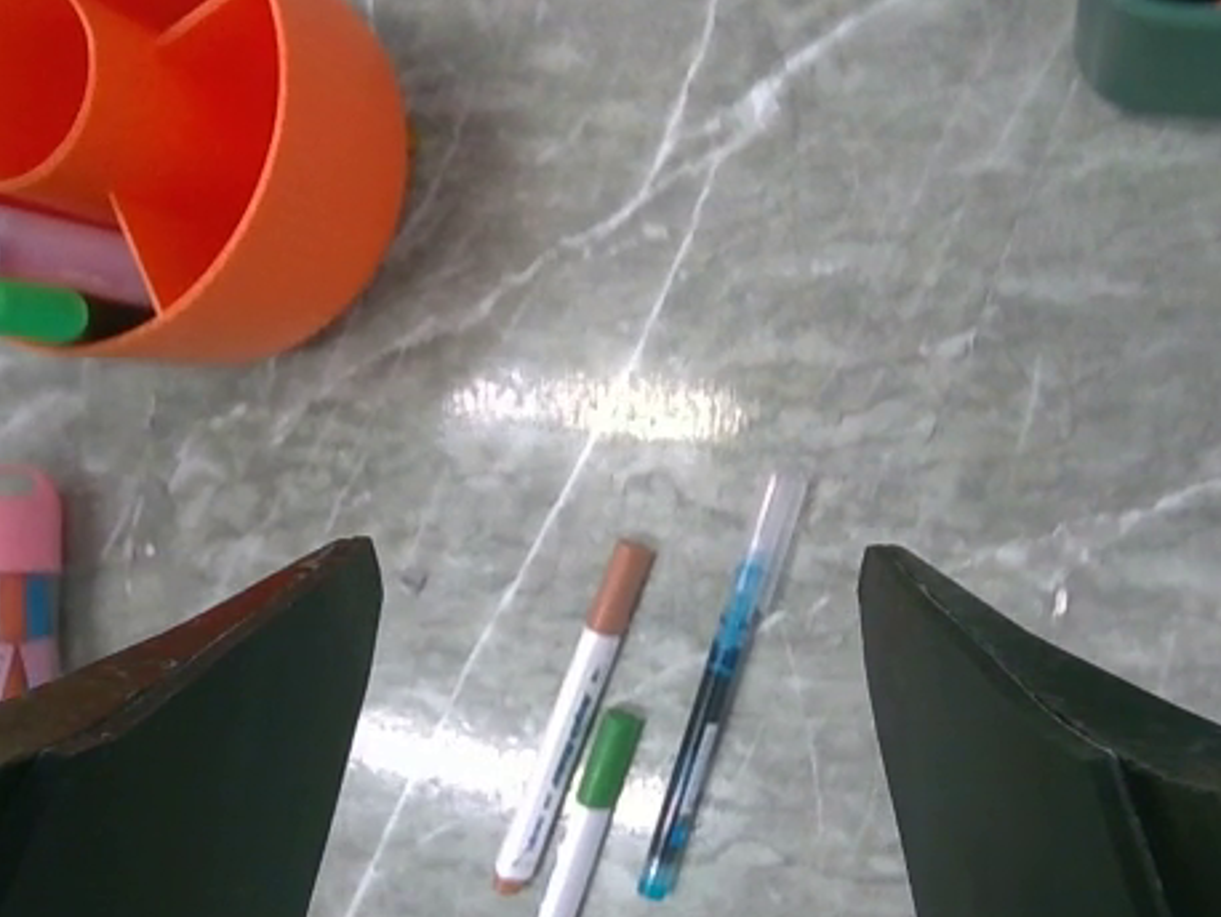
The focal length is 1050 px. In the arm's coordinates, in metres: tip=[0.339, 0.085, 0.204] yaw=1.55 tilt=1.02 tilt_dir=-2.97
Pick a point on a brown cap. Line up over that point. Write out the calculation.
Brown cap: pixel (633, 561)
Going straight down, the gripper lands at: (820, 560)
Gap right in the picture: about -0.060 m
Gap up in the picture: about 0.000 m
Picture right, in the arm's axes = (cos(yaw), sin(yaw)) = (cos(1.55), sin(1.55)) = (0.021, 1.000)
Picture up, in the arm's axes = (-sin(yaw), cos(yaw)) = (-1.000, 0.021)
Move = gap right * picture right + gap up * picture up = -0.060 * (0.021, 1.000) + 0.000 * (-1.000, 0.021) = (-0.001, -0.060) m
Goal = tip + move = (0.339, 0.085) + (-0.001, -0.060) = (0.338, 0.025) m
Distance to move = sqrt((-0.001)^2 + (-0.060)^2) = 0.060 m
Lined up already (within 0.02 m)? 0.060 >= 0.02, so no
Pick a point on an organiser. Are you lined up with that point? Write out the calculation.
Organiser: pixel (158, 81)
Going straight down, the gripper lands at: (820, 560)
Gap right in the picture: about -0.168 m
Gap up in the picture: about 0.136 m
Picture right, in the arm's axes = (cos(yaw), sin(yaw)) = (cos(1.55), sin(1.55)) = (0.021, 1.000)
Picture up, in the arm's axes = (-sin(yaw), cos(yaw)) = (-1.000, 0.021)
Move = gap right * picture right + gap up * picture up = -0.168 * (0.021, 1.000) + 0.136 * (-1.000, 0.021) = (-0.140, -0.165) m
Goal = tip + move = (0.339, 0.085) + (-0.140, -0.165) = (0.199, -0.080) m
Distance to move = sqrt((-0.140)^2 + (-0.165)^2) = 0.216 m
Lined up (within 0.02 m)? 0.216 >= 0.02, so no
